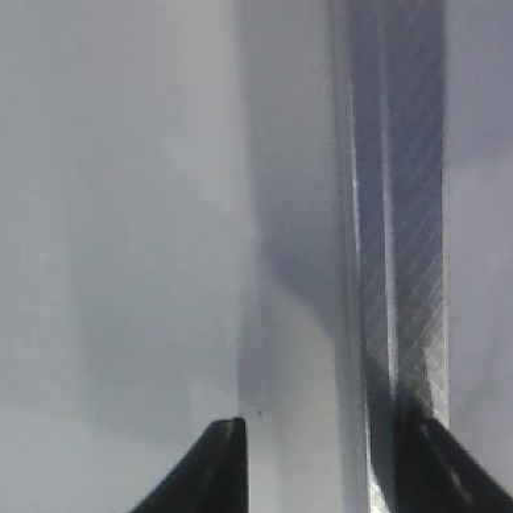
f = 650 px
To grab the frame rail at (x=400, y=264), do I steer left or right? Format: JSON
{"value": "right"}
